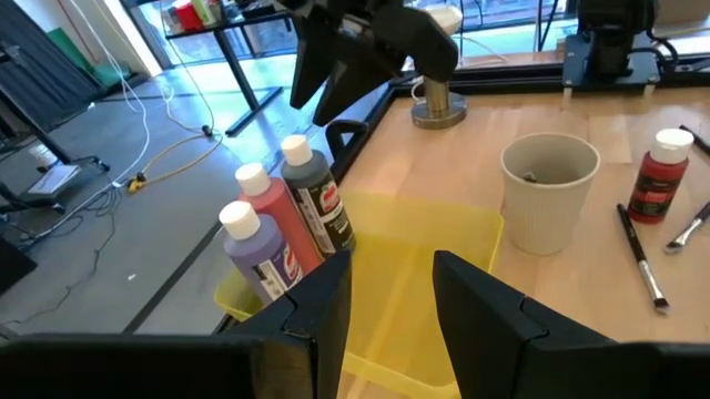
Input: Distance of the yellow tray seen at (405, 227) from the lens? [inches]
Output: Approx. 17 inches
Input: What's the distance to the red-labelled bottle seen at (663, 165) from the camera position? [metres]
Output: Approx. 0.33 metres
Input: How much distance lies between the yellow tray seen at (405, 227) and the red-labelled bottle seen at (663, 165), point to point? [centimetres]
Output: Approx. 26 centimetres
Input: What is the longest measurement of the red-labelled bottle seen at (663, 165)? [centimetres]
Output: Approx. 10 centimetres
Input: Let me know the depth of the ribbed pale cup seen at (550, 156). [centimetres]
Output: Approx. 36 centimetres
